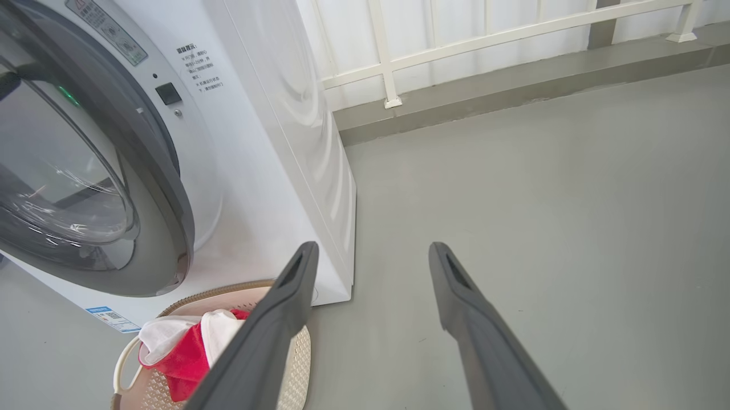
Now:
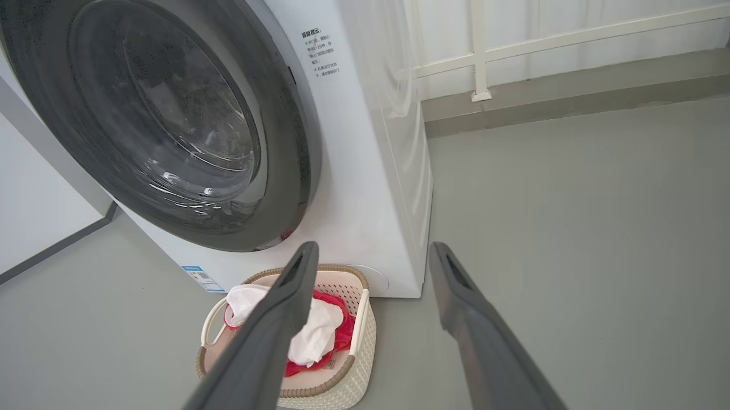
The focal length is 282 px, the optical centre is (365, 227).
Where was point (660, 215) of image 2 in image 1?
[546, 196]
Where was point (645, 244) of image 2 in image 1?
[536, 221]
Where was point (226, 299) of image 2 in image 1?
[138, 338]
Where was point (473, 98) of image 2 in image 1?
[386, 105]
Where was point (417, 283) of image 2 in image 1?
[345, 286]
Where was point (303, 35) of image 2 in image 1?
[179, 51]
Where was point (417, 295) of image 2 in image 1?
[347, 298]
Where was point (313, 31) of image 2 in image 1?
[188, 47]
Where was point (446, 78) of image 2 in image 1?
[360, 87]
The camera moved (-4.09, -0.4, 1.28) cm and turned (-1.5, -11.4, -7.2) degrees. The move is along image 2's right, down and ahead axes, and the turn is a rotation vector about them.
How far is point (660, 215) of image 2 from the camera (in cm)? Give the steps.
Match in image 1: (546, 196)
Lens distortion: too large to triangulate
Depth ≈ 55.7 cm
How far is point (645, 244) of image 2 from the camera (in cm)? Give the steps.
Match in image 1: (536, 221)
Lens distortion: too large to triangulate
Depth ≈ 52.2 cm
